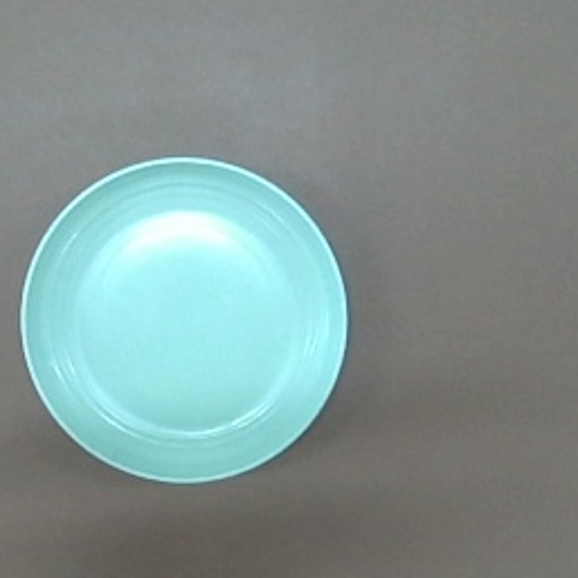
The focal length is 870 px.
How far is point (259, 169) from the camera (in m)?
0.54
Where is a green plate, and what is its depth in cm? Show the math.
Location: (185, 300)
Opposite edges: (21, 320), (345, 320)
Size in the image = 345 - 21 = 324 px
True size ≈ 19.7 cm
Distance from the camera = focal length * true size / size in the image = 870 * 19.7 / 324 = 52.9 cm
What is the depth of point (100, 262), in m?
0.54
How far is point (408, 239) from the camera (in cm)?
54.6
